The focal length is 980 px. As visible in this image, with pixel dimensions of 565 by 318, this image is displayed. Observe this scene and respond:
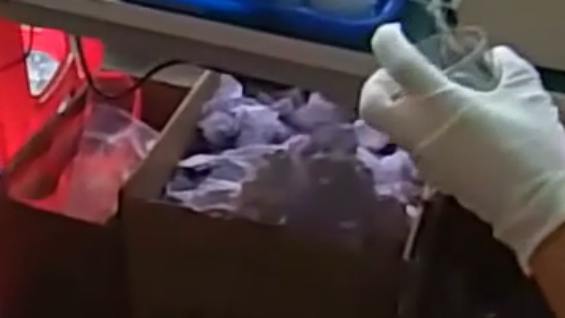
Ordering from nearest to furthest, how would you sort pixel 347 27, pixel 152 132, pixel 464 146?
1. pixel 464 146
2. pixel 347 27
3. pixel 152 132

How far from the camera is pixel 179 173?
1401 mm

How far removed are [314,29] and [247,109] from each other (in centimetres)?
74.3

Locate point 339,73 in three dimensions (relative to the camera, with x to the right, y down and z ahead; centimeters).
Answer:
(4.4, -6.7, 77.6)

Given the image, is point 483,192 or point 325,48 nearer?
point 483,192

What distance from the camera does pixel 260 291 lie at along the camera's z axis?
1252 millimetres

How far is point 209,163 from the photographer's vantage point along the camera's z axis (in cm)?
142.7

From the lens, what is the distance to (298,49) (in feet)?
2.536

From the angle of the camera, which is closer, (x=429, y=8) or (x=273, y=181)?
(x=429, y=8)

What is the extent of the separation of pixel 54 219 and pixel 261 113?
37.0 centimetres

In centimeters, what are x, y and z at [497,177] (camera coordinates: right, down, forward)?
(11.2, 1.0, 53.5)

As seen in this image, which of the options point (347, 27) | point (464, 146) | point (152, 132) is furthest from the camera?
point (152, 132)

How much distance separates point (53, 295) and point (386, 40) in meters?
0.953

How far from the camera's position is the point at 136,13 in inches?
31.69

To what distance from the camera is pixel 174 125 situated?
140.1cm

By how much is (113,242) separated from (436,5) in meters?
0.677

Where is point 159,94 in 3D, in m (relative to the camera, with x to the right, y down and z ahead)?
(-0.196, -0.103, 1.548)

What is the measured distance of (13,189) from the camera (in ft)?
4.483

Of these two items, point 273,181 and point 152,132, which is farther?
point 152,132

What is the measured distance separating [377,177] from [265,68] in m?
0.533

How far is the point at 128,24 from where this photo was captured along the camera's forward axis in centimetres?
81.0

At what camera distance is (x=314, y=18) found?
0.750 metres

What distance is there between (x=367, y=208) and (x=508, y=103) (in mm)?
769
